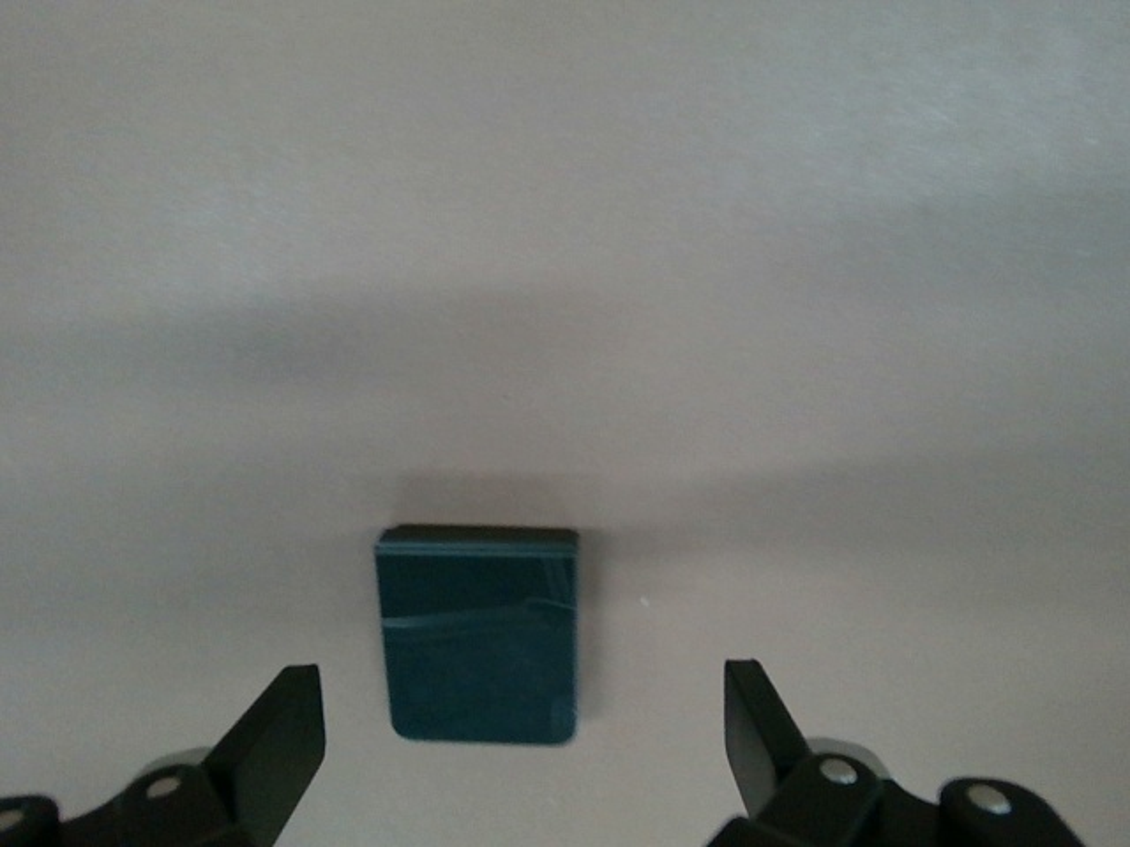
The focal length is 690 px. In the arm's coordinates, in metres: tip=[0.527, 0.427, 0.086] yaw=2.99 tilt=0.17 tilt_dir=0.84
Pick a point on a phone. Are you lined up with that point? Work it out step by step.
Phone: at (477, 636)
Going straight down, the gripper lands at: (554, 550)
Error right in the picture ≈ -0.027 m
Error up in the picture ≈ -0.033 m
Picture right, in the arm's axes = (cos(yaw), sin(yaw)) = (cos(2.99), sin(2.99)) = (-0.989, 0.151)
Picture up, in the arm's axes = (-sin(yaw), cos(yaw)) = (-0.151, -0.989)
Move = error right · picture right + error up · picture up = -0.027 · (-0.989, 0.151) + (-0.033) · (-0.151, -0.989) = (0.032, 0.029) m
Target = tip + move = (0.527, 0.427) + (0.032, 0.029) = (0.559, 0.456) m
Distance to move = √(0.032² + 0.029²) = 0.043 m
Lined up (within 0.02 m)? 0.043 ≥ 0.02, so no
